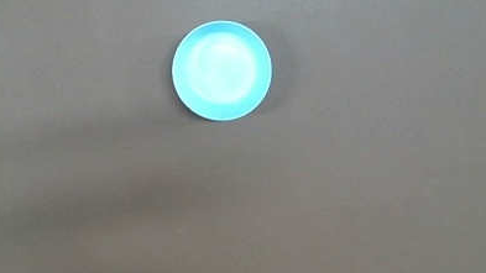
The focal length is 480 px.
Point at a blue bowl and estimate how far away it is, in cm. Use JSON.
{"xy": [223, 69], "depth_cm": 60.9}
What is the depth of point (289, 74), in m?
0.621
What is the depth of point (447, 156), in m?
0.639
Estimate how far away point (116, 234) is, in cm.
66.5
